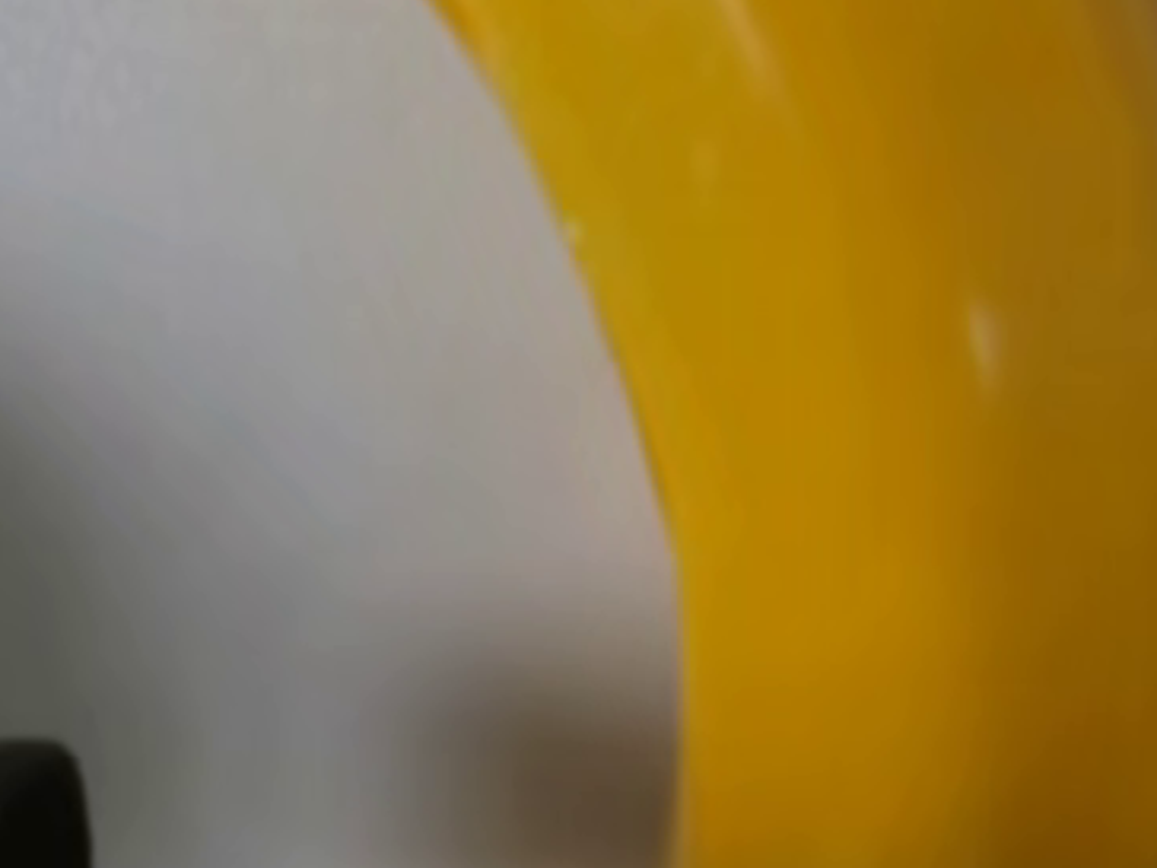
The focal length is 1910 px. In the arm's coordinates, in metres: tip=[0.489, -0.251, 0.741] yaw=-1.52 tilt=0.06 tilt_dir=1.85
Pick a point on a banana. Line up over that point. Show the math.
Banana: at (831, 300)
Where the gripper would land: (835, 803)
Gap right in the image ≈ -0.001 m
Gap up in the image ≈ 0.040 m
Image right, in the arm's axes = (cos(yaw), sin(yaw)) = (cos(-1.52), sin(-1.52)) = (0.051, -0.999)
Image up, in the arm's axes = (-sin(yaw), cos(yaw)) = (0.999, 0.051)
Move = gap right × image right + gap up × image up = -0.001 × (0.051, -0.999) + 0.040 × (0.999, 0.051) = (0.040, 0.003) m
Goal = tip + move = (0.489, -0.251) + (0.040, 0.003) = (0.529, -0.248) m
Distance to move = √(0.040² + 0.003²) = 0.040 m
Lined up before moving (within 0.02 m)? 0.040 ≥ 0.02, so no
